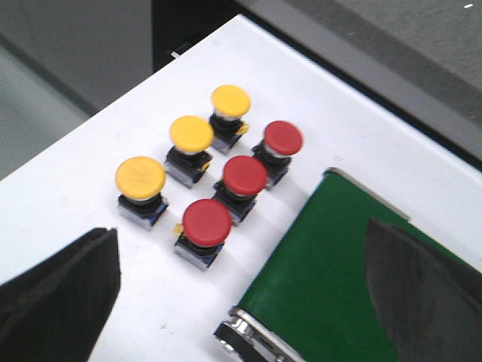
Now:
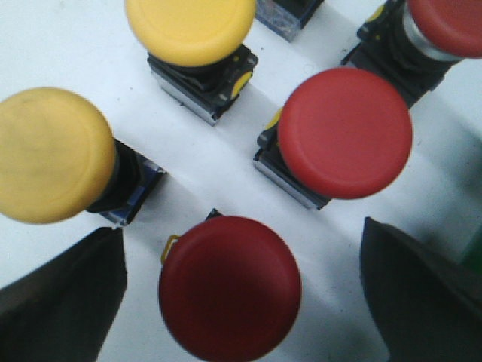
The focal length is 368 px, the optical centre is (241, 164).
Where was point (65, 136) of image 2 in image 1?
[149, 171]
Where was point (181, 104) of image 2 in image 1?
[175, 179]
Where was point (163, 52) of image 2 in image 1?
[180, 145]
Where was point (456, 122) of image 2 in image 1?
[301, 193]
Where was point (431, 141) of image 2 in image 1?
[290, 200]
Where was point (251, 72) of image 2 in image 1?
[209, 162]
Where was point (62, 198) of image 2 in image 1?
[148, 190]
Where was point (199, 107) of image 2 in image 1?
[185, 177]
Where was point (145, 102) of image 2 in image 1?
hidden
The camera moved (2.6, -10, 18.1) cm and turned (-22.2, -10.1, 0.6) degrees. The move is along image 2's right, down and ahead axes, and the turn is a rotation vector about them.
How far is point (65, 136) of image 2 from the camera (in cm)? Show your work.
Match in image 1: (149, 171)
Lens distortion: small
With the camera's turn undone = (149, 171) rotated by (22.2, 10.1, -0.6) degrees = (212, 24)
Disparity in x = 212 - 65 = 147 px
Pixels from centre = 212 - 241 = -29 px
Depth = (focal length * move right - pixels from centre * move ahead) / disparity = (368 * 2.6 - (-29) * 18.1) / 147 = (956.8 - (-524.9)) / 147 = 1481.7 / 147 = 10.1 cm
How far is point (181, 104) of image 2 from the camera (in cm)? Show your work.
Match in image 1: (175, 179)
Lens distortion: small
With the camera's turn undone = (175, 179) rotated by (22.2, 10.1, -0.6) degrees = (239, 32)
Disparity in y = 32 - 104 = -72 px
Pixels from centre = 32 - 164 = -132 px
Depth = (focal length * move down - pixels from centre * move ahead) / disparity = (368 * (-10) - (-132) * 18.1) / (-72) = (-3680 - (-2389.2)) / (-72) = -1290.8 / (-72) = 17.9 cm
